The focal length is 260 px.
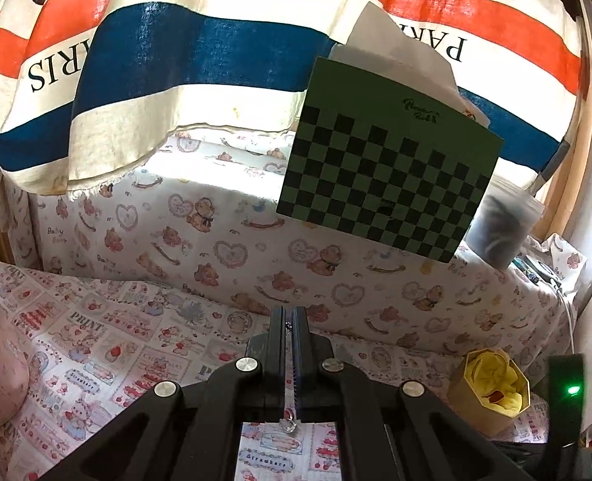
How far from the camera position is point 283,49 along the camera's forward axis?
17.7cm

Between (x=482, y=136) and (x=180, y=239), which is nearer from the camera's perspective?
(x=482, y=136)

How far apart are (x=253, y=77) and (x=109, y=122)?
0.415ft

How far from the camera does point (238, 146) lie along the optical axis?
0.320 m

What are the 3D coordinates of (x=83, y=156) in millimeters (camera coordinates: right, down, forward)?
(-127, -52, 113)

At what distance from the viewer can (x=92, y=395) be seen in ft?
0.465

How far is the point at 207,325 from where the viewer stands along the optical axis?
10.21 inches

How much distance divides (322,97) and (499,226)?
259mm

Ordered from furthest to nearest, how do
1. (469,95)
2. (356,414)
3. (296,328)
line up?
(469,95), (296,328), (356,414)

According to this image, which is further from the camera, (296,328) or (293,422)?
(293,422)

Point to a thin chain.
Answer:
[289, 387]

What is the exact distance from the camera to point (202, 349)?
22.9 centimetres

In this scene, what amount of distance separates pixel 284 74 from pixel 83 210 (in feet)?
0.966

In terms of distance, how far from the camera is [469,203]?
0.194 metres

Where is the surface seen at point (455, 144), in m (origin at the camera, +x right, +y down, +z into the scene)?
(0.129, -0.077, 0.171)

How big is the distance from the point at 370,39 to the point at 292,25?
73 millimetres

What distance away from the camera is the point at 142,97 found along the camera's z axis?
4.81 inches

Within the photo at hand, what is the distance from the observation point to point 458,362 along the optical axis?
0.297 m
